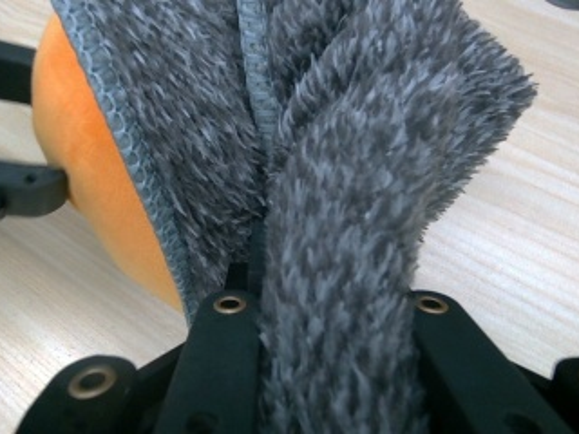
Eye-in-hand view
**Question:** between the grey cloth near (326,136) and the ball near (100,181) which is further from camera
**Answer:** ball

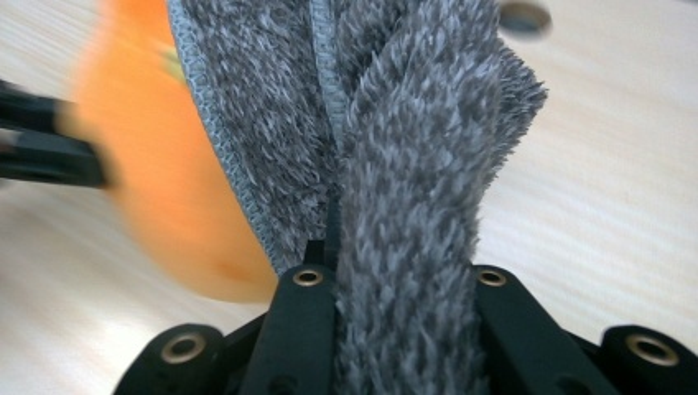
**Question:** between the cloth near (387,132) and the point at (162,310) which is further from camera
**Answer:** point at (162,310)

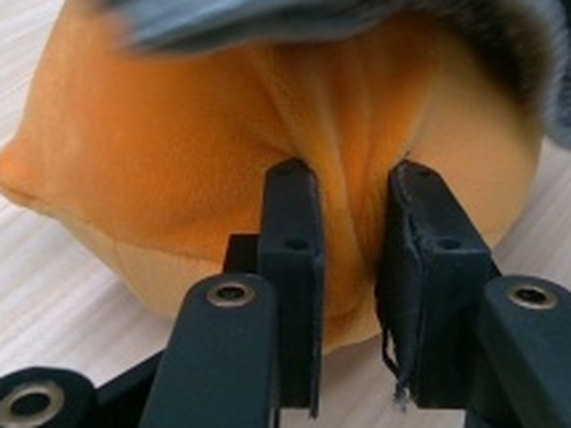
**Question:** between the point at (224,203) and the point at (487,389) which is further from camera
**Answer:** point at (224,203)

